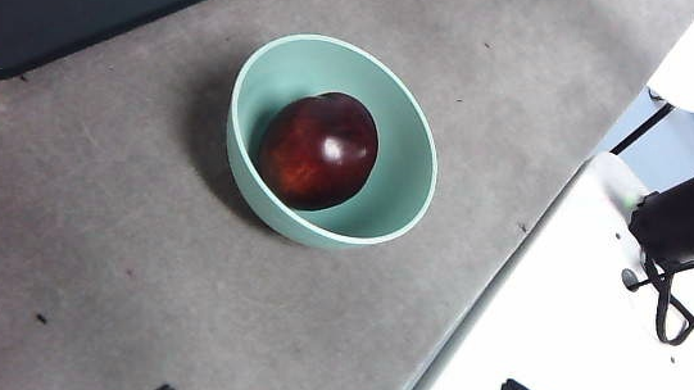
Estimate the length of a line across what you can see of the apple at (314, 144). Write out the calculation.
Actual span ≈ 5.8 cm
Opposite edges: (281, 111), (359, 189)
Apparent span = √((359 − 281)² + (189 − 111)²) = 110 px
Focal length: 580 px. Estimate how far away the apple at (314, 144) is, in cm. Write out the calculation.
Depth = focal length × actual span ÷ apparent span = 580 × 5.8 ÷ 110 = 30.6 cm
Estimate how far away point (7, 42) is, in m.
0.287
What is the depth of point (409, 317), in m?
0.357
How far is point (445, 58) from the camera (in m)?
0.451
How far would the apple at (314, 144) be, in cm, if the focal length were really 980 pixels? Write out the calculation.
Depth = focal length × actual span ÷ apparent span = 980 × 5.8 ÷ 110 = 51.7 cm
